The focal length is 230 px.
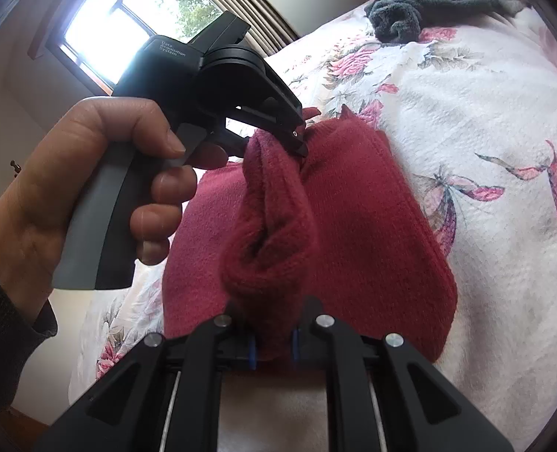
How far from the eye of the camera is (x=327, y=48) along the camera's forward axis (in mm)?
528

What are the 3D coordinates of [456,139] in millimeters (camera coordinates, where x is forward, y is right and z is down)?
(143, 158, -76)

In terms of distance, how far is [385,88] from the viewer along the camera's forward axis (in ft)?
0.80

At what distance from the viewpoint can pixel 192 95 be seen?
10.0 cm

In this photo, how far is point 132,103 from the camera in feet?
0.25

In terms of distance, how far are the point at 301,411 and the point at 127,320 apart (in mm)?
376

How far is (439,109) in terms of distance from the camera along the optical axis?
0.17 metres

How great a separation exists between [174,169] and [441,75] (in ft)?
1.06

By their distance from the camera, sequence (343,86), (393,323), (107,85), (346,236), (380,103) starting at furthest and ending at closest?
(107,85)
(343,86)
(380,103)
(346,236)
(393,323)

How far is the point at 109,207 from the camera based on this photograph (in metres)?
0.08

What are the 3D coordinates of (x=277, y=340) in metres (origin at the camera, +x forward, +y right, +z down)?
(0.077, 0.000, 0.043)

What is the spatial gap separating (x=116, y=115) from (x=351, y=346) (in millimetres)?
129

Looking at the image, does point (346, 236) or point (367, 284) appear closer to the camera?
point (367, 284)

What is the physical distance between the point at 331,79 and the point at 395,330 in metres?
0.45

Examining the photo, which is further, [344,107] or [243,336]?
[344,107]

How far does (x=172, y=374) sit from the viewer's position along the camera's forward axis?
6.1 centimetres

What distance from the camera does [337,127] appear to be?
241 millimetres

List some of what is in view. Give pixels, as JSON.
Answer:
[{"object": "bright window", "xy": [124, 25]}]
